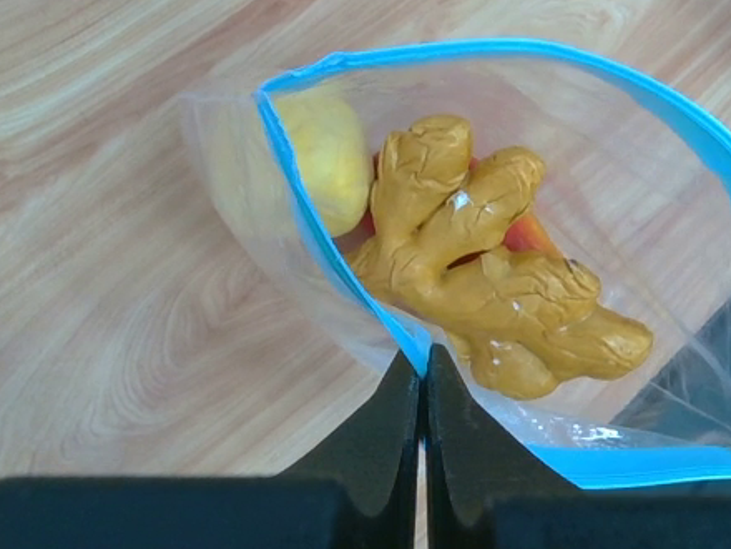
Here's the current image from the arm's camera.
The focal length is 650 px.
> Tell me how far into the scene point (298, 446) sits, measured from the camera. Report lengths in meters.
Looks like 0.295 metres.
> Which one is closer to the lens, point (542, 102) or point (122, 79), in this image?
Point (122, 79) is the nearer one.
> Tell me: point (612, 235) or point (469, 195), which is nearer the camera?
The closer one is point (469, 195).
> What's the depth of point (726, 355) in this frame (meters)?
Approximately 0.357 metres.
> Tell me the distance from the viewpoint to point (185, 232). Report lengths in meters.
Looks like 0.285 metres.
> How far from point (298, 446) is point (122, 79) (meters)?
roughly 0.175 metres
